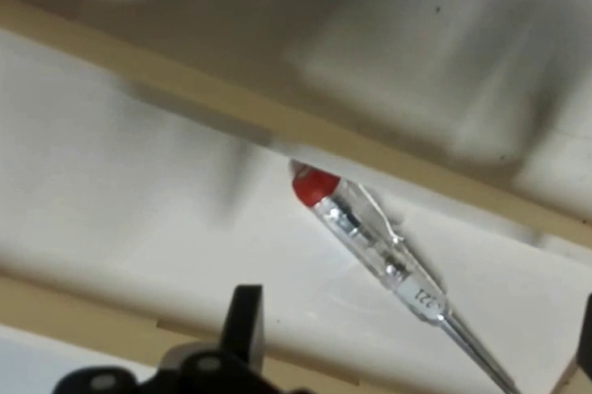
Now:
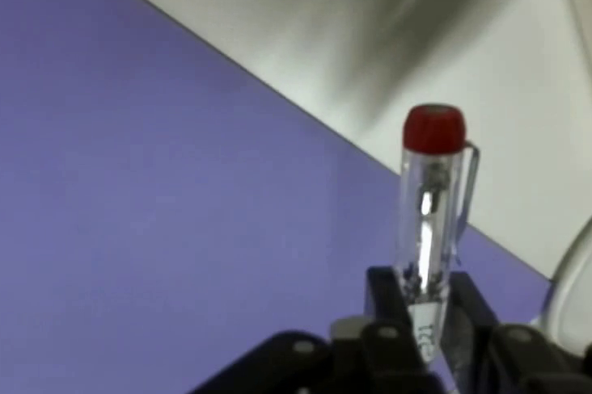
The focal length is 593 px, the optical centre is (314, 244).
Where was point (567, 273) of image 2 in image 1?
out of view
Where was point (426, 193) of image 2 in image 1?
moved
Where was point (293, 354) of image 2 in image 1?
on the gripper
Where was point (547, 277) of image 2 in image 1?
out of view
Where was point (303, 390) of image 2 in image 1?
on the gripper
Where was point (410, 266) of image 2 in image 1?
moved
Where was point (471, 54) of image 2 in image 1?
hidden
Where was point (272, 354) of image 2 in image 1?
on the gripper
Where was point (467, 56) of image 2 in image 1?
hidden
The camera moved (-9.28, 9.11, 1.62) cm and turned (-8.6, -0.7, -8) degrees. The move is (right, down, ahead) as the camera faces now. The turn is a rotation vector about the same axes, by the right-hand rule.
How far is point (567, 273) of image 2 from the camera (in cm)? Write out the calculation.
In image 1: out of view, so can't triangulate
Estimated depth ≈ 28.0 cm
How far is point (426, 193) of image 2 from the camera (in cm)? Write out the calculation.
In image 1: it moved, so can't triangulate
Estimated depth ≈ 14.3 cm
